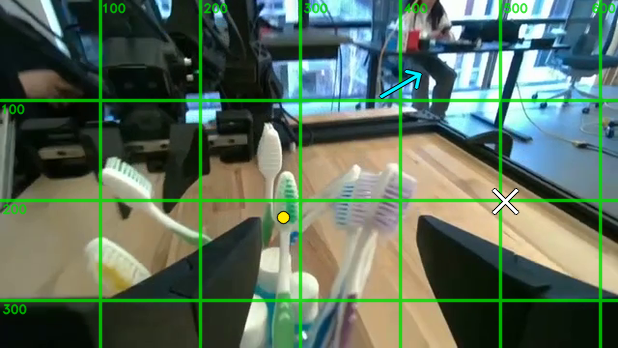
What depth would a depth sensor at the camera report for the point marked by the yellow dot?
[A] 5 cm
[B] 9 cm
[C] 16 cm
[C] 16 cm
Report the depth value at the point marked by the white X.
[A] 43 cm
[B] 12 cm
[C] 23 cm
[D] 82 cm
[A] 43 cm
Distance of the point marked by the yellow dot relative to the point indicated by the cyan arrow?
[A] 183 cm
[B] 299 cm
[B] 299 cm
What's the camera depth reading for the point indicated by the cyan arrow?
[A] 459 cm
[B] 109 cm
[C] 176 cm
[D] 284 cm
[D] 284 cm
